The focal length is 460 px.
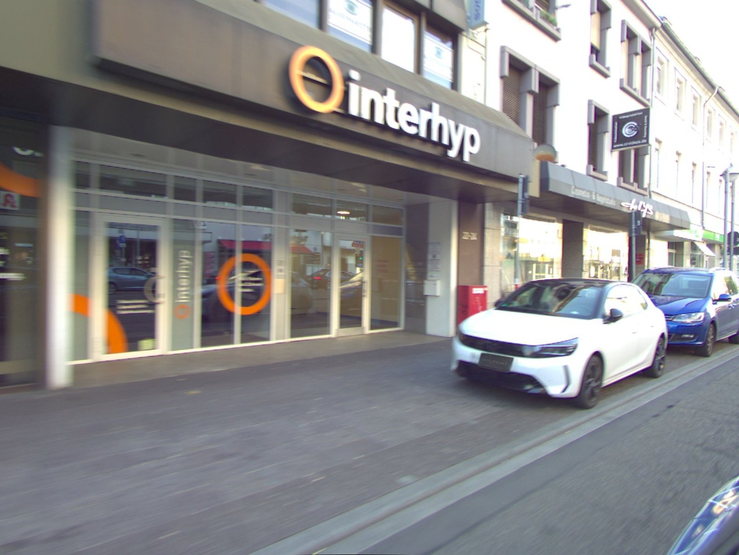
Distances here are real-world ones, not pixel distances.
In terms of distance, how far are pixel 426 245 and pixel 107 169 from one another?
671 cm

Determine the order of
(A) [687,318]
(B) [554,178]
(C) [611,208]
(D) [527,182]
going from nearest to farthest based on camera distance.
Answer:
1. (D) [527,182]
2. (A) [687,318]
3. (B) [554,178]
4. (C) [611,208]

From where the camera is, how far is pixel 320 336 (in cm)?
969

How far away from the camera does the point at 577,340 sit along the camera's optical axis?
17.1ft

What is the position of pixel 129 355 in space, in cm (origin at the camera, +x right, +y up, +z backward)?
(-378, -118, -710)

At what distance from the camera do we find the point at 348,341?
927 cm

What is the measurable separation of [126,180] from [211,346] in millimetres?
3022

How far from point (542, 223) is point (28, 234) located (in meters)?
12.5

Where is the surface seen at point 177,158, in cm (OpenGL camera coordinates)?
(-298, 177, -699)

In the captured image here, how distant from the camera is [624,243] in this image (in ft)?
54.5

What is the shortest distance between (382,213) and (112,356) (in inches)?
292

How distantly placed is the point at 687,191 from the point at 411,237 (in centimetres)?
1814

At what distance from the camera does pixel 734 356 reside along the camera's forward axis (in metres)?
8.96

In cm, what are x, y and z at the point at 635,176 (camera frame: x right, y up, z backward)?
(998, 364, -1753)

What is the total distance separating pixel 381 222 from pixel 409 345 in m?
3.18

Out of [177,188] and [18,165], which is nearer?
[18,165]

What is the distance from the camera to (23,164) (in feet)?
17.9

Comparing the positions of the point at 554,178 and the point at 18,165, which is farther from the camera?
the point at 554,178

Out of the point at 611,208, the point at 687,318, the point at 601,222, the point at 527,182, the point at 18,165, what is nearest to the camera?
the point at 18,165

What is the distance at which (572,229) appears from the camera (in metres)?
15.0

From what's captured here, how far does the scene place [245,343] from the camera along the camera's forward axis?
848 cm

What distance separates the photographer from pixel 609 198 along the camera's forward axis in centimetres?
1207

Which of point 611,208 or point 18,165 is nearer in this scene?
point 18,165
